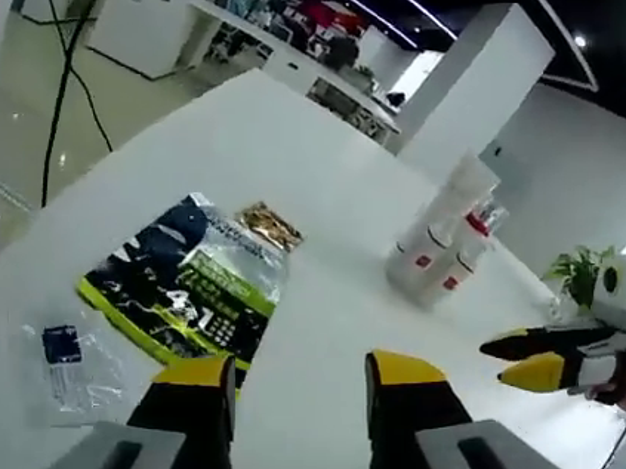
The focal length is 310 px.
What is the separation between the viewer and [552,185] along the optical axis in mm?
2376

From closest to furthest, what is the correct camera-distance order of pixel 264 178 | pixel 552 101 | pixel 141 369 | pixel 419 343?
pixel 141 369, pixel 419 343, pixel 264 178, pixel 552 101

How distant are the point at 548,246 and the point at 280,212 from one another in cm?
285.8

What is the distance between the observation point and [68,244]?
0.525ft

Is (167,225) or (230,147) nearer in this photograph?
(167,225)

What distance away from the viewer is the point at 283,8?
411.8 cm

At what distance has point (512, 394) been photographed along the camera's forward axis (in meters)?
0.355

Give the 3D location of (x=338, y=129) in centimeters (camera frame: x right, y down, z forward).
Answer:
(7.5, -30.1, 86.5)

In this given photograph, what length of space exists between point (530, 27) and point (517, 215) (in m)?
1.877

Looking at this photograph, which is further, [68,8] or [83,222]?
[68,8]

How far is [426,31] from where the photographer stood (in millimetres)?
4578

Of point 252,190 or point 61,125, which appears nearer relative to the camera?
point 252,190

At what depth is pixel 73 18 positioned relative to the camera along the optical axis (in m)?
1.889

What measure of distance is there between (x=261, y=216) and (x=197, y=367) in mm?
239

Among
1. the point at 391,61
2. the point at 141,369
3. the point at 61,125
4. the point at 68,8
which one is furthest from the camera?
the point at 391,61

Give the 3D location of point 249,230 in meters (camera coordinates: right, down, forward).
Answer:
(-0.060, -0.004, 0.293)

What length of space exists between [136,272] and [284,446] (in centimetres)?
14.6

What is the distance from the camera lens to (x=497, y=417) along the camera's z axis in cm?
29.2

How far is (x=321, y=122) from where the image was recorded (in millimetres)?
823

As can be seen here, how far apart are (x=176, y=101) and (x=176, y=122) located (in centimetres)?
210.0

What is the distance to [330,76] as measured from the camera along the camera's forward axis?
2.557 m

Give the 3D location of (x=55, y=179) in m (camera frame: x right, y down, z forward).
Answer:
(-1.055, -0.204, 0.947)

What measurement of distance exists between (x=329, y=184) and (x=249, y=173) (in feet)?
0.544
